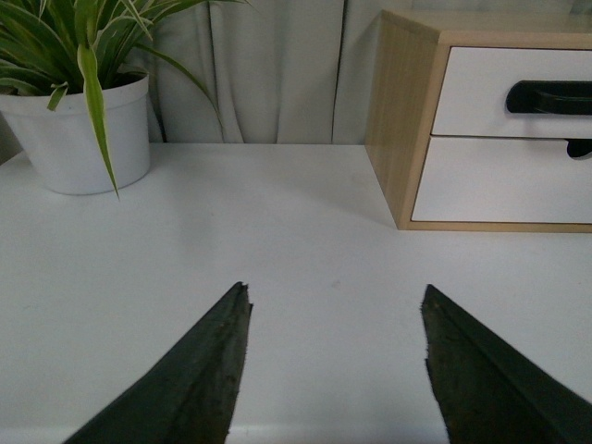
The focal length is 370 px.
is the potted plant on the gripper's right side
Yes or no?
no
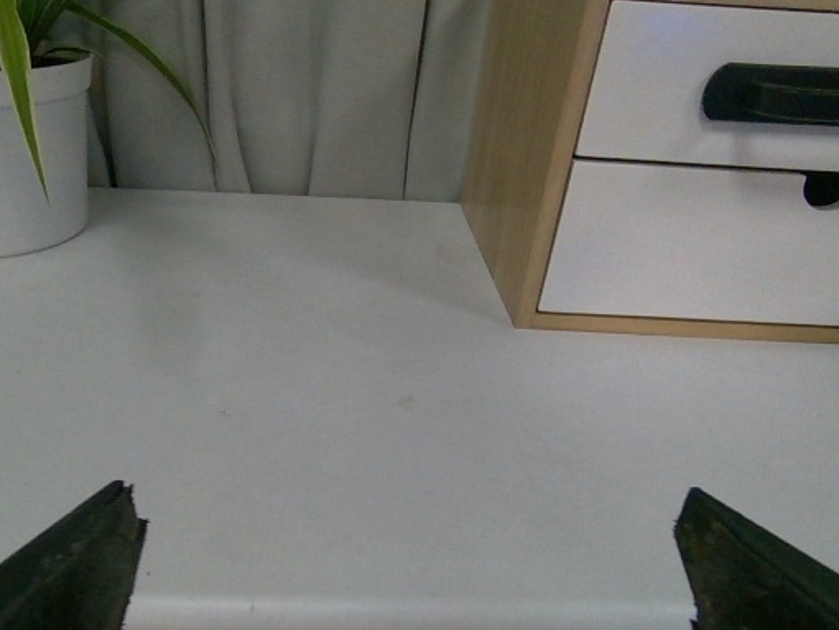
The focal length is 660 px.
is the drawer at 657,242 on the gripper's right side
Yes or no?
yes
